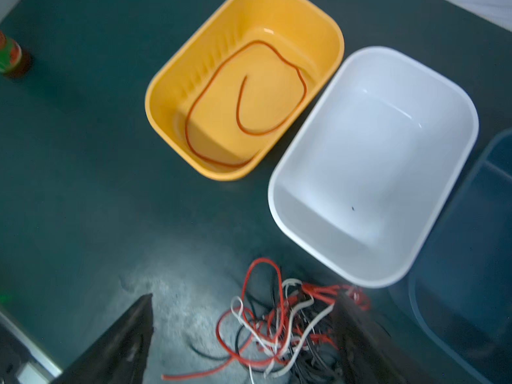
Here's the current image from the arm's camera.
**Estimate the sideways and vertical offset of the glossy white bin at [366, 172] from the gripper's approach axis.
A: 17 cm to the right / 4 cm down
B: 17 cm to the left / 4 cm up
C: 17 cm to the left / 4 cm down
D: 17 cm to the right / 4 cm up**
A

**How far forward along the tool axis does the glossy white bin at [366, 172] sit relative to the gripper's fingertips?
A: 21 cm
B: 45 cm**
A

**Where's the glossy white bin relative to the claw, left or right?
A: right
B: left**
A

